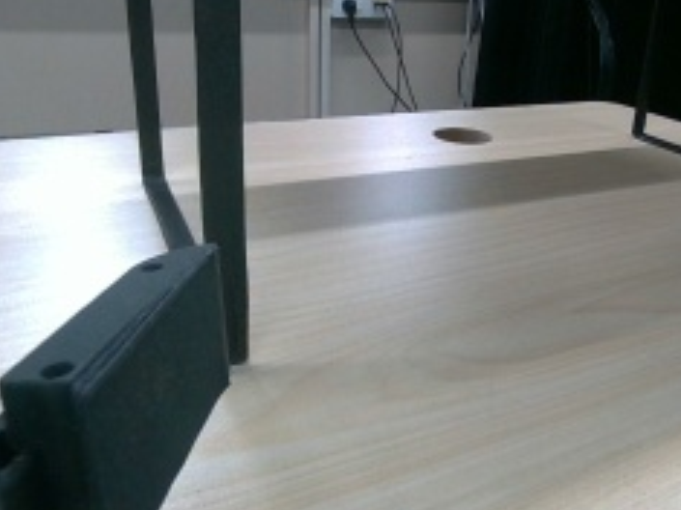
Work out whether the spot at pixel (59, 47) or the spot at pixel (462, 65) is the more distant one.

The spot at pixel (462, 65)

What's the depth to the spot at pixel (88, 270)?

~0.344 m

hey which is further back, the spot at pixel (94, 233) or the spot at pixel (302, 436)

The spot at pixel (94, 233)

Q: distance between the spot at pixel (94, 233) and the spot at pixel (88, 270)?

~0.049 m

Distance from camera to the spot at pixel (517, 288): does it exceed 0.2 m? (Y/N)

Y

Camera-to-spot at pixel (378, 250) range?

~0.366 m

